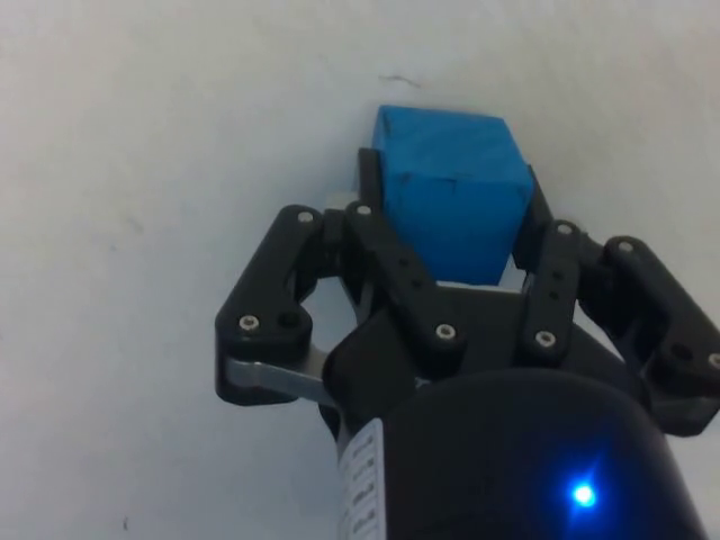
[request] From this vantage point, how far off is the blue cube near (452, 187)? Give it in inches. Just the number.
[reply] 8.3
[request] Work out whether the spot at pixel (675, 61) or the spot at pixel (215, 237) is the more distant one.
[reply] spot at pixel (215, 237)
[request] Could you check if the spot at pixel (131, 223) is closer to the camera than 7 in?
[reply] Nope
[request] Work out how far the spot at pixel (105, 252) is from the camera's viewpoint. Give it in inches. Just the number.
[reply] 12.2
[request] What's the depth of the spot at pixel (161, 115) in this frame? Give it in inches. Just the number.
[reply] 10.6
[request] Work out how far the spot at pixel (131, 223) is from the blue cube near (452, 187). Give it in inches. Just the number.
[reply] 6.2
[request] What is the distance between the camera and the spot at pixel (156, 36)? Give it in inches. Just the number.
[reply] 9.9
